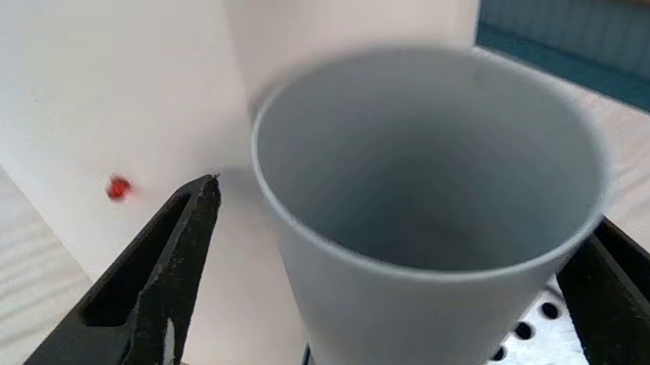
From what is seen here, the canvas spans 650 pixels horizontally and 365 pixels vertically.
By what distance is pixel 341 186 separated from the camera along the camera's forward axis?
5.86 inches

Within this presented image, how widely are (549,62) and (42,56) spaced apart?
1.138 meters

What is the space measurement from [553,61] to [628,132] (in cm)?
79.8

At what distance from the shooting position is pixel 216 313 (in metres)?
0.192

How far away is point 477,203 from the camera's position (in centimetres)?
13.9

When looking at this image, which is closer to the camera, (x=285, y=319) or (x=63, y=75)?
(x=63, y=75)

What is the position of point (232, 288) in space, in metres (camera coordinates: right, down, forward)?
(-0.037, 0.042, 0.180)

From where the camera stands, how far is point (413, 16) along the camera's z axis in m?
0.129

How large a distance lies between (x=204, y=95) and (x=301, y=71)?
0.027 m

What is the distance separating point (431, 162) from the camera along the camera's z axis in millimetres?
142

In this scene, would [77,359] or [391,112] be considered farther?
[391,112]

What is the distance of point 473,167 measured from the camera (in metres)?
0.133

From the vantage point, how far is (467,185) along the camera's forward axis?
139mm

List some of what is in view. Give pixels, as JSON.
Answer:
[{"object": "grey-green cup", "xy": [419, 245]}]

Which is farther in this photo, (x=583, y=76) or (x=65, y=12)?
(x=583, y=76)

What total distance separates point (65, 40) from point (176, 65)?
1.10 inches

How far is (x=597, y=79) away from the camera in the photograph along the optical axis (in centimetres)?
99.5

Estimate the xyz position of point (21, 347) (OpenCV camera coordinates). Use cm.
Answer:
(-18.0, 9.8, 26.8)
